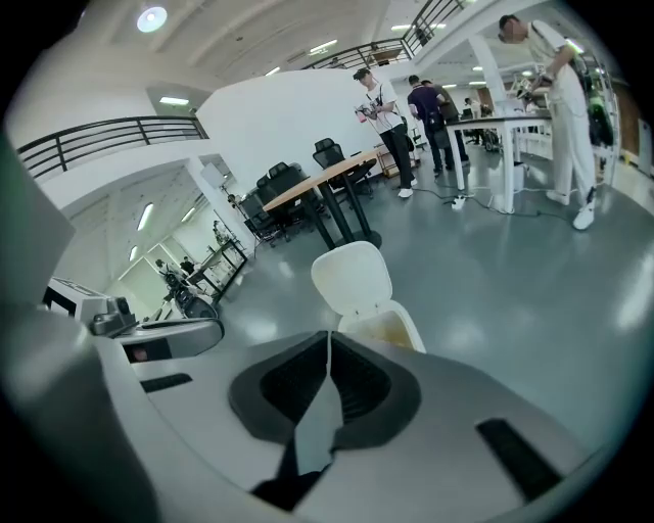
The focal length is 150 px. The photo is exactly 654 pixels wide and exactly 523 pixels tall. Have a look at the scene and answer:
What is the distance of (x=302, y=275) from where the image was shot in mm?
1525

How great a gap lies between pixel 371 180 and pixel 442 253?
8.213ft

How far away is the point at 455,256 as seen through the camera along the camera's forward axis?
0.83 meters

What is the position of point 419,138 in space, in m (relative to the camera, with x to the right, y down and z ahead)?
(2.705, -3.626, 3.472)

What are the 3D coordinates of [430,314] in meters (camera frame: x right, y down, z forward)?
(0.529, 0.279, 0.690)

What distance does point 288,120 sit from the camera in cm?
229.2

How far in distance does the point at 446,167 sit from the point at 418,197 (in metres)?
1.06

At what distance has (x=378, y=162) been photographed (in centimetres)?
269.1

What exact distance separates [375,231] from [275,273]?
1.26 meters

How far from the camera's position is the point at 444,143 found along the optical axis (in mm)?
1469

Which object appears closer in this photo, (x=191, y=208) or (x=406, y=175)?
(x=406, y=175)

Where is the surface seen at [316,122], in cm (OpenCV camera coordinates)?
(-22.5, -258.6, 230.8)

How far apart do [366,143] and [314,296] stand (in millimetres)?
2931

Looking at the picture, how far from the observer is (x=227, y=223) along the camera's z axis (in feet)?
9.16

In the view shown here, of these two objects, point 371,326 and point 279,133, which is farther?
point 279,133

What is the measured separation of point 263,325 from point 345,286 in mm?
1144

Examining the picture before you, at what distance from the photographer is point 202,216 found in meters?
5.68

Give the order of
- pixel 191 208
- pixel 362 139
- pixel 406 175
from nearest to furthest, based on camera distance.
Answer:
pixel 406 175
pixel 362 139
pixel 191 208

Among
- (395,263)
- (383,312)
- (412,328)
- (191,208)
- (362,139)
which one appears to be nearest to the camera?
(412,328)

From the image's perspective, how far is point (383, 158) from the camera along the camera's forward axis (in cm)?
252.3

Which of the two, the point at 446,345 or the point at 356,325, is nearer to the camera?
the point at 356,325

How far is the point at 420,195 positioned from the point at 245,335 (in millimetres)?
2389

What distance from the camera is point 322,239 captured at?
192.6 cm
